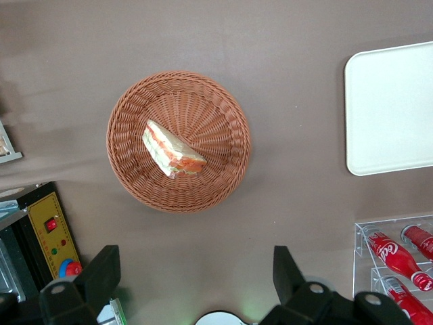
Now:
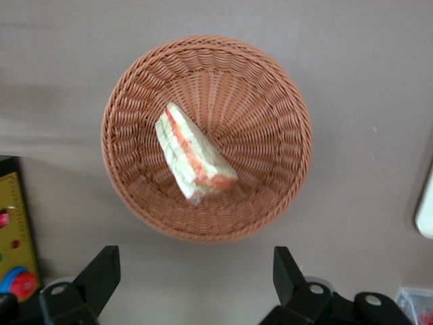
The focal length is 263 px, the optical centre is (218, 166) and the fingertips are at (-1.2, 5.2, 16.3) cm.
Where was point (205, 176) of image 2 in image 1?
[175, 159]
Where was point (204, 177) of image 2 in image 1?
[175, 160]
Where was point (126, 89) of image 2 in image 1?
[117, 117]
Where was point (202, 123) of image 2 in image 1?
[173, 129]
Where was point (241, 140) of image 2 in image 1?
[203, 135]
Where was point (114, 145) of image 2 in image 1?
[117, 156]
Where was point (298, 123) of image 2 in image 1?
[235, 114]
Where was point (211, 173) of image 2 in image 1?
[179, 157]
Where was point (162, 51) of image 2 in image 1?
[135, 88]
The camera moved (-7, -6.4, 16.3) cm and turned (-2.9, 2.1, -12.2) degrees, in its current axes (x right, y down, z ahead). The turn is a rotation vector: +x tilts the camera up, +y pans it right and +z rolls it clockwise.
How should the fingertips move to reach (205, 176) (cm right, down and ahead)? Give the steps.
In image 1: (175, 159)
Lens distortion: small
With the camera's turn undone = (175, 159) rotated by (2.9, -2.1, 12.2) degrees = (169, 136)
Disparity in y = 136 - 176 = -40 px
Pixels from centre = 136 - 166 = -30 px
Depth = (focal length * move down - pixels from centre * move ahead) / disparity = (263 * (-6.4) - (-30) * 16.3) / (-40) = (-1683.2 - (-489)) / (-40) = -1194.2 / (-40) = 29.9 cm
Right of the camera = (x - centre x) * depth / focal length = (205 - 218) * 29.9 / 263 = -1.5 cm
Down from the camera = (y - centre y) * depth / focal length = (176 - 166) * 29.9 / 263 = 1.1 cm
From the fingertips = (right, down, depth) - fingertips = (-1.5, 1.1, 29.9) - (-1.2, 5.2, 16.3) = (-0.3, -4.1, 13.6) cm
Is that point where the fingertips would close? no
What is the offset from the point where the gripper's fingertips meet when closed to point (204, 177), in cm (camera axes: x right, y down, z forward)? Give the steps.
In image 1: (175, 160)
Lens distortion: small
With the camera's turn undone = (175, 160) rotated by (2.9, -2.1, 12.2) degrees = (169, 137)
Disparity in y = 137 - 177 = -40 px
Pixels from centre = 137 - 166 = -29 px
Depth = (focal length * move down - pixels from centre * move ahead) / disparity = (263 * (-6.4) - (-29) * 16.3) / (-40) = (-1683.2 - (-472.7)) / (-40) = -1210.5 / (-40) = 30.3 cm
Right of the camera = (x - centre x) * depth / focal length = (204 - 218) * 30.3 / 263 = -1.6 cm
Down from the camera = (y - centre y) * depth / focal length = (177 - 166) * 30.3 / 263 = 1.3 cm
From the fingertips = (right, down, depth) - fingertips = (-1.6, 1.3, 30.3) - (-1.2, 5.2, 16.3) = (-0.4, -3.9, 14.0) cm
Is that point where the fingertips would close? no
